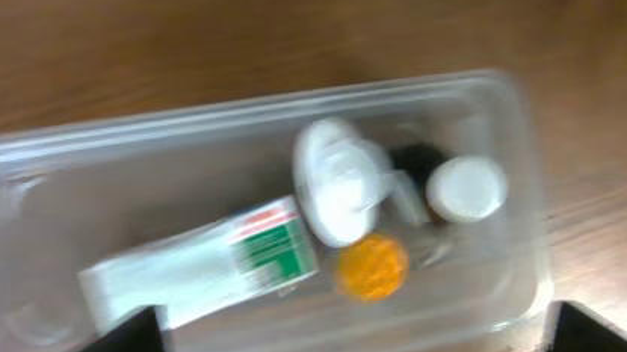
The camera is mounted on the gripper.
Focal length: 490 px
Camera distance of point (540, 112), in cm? 34.7 centimetres
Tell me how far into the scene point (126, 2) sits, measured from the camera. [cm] 32.9 centimetres
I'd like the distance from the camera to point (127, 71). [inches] 13.0 inches
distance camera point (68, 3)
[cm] 32.7 centimetres
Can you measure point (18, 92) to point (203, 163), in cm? 12.2 centimetres
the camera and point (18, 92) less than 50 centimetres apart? yes
